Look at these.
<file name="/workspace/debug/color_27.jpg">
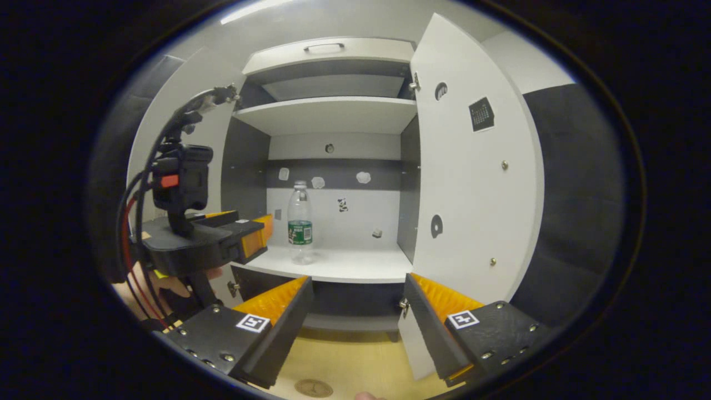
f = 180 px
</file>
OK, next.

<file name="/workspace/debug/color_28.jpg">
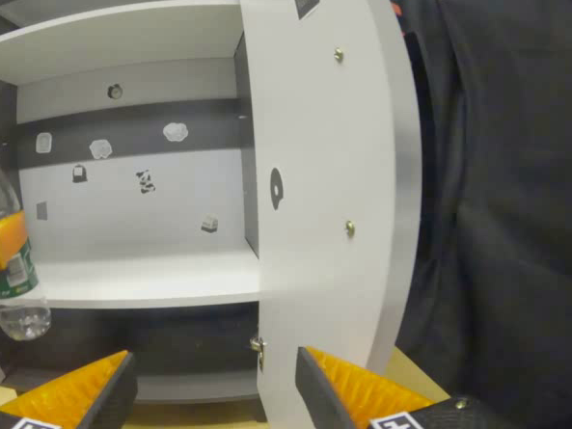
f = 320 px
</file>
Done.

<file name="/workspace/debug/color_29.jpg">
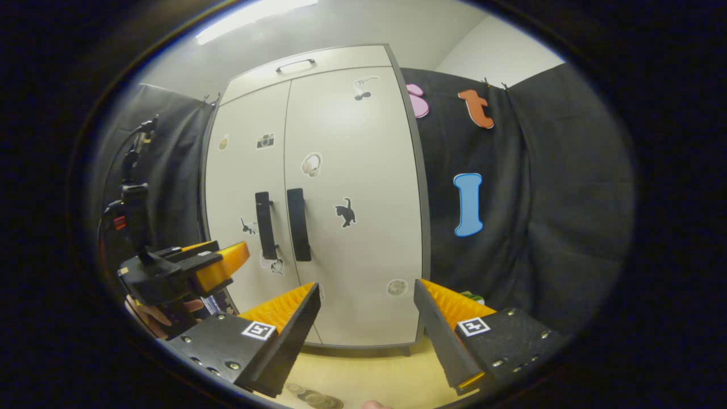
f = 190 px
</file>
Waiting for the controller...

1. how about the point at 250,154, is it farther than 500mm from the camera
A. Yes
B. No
B
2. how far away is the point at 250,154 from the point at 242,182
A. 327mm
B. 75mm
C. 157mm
B
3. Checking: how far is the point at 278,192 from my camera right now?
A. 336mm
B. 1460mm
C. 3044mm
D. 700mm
A
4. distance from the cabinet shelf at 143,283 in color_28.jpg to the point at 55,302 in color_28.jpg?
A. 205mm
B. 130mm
B
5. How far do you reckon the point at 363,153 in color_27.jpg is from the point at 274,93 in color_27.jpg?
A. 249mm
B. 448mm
B
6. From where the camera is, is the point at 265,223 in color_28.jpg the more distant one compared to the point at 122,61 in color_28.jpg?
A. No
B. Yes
A
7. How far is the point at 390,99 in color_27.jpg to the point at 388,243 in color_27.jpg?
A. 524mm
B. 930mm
A
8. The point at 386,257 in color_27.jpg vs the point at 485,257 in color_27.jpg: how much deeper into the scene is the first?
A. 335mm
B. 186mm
A
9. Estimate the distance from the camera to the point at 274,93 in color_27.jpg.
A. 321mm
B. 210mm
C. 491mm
C
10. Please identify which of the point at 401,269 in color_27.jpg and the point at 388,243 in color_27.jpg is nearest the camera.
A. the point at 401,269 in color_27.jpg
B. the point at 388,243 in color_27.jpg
A
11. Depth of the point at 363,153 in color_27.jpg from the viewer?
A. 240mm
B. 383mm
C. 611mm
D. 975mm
C
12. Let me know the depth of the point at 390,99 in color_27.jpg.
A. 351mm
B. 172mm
A
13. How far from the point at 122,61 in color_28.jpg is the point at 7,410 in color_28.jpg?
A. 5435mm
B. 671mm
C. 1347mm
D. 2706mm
B
